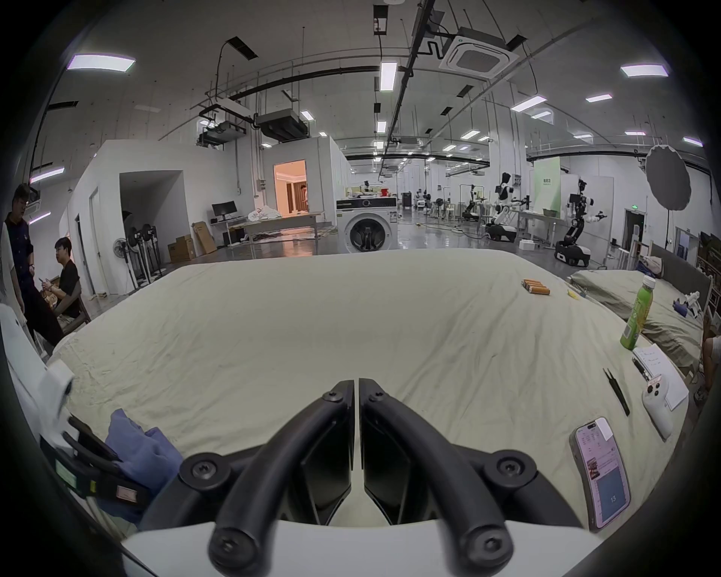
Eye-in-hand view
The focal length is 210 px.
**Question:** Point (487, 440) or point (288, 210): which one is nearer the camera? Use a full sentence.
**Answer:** In this photo, of point (487, 440) and point (288, 210), the one closer to the camera is point (487, 440).

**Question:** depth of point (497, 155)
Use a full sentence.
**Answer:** From the look of it, point (497, 155) is 4.97m from the camera.

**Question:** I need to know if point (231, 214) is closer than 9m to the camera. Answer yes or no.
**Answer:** Yes

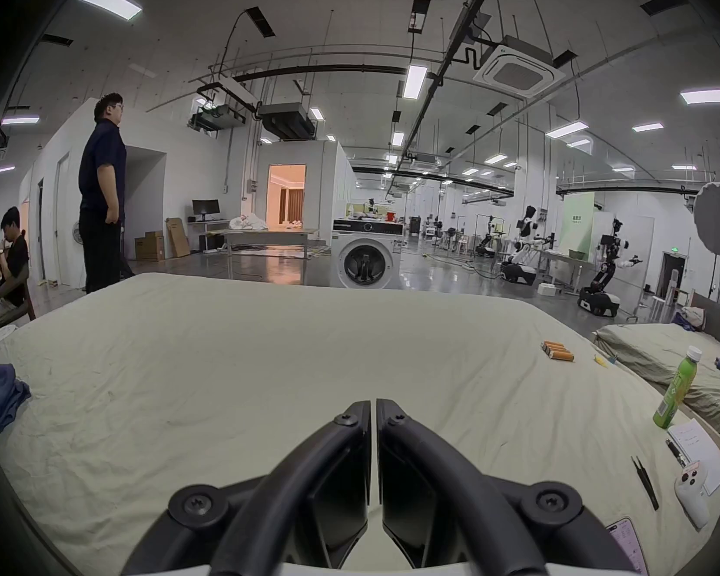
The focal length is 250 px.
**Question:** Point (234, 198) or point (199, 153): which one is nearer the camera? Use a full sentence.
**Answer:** In this photo, of point (234, 198) and point (199, 153), the one closer to the camera is point (199, 153).

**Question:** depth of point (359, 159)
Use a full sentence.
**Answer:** From the look of it, point (359, 159) is 8.20m from the camera.

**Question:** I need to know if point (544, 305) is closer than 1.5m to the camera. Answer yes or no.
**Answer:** No

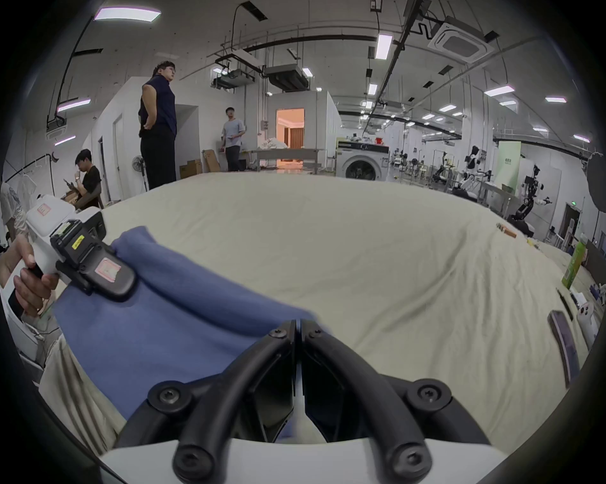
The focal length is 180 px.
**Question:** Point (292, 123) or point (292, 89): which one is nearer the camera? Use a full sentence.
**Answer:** In this photo, of point (292, 123) and point (292, 89), the one closer to the camera is point (292, 89).

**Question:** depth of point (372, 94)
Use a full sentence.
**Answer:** From the look of it, point (372, 94) is 5.53m from the camera.

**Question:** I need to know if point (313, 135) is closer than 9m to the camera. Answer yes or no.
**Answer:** Yes

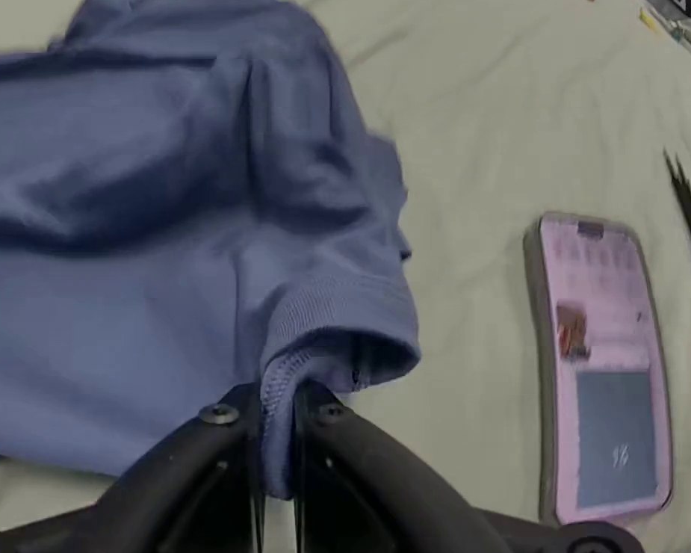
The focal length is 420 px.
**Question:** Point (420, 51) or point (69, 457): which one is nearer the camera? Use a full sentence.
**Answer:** In this photo, of point (420, 51) and point (69, 457), the one closer to the camera is point (69, 457).

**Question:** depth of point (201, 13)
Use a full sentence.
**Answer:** From the look of it, point (201, 13) is 0.26m from the camera.

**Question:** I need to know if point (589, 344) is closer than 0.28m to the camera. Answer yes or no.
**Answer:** Yes

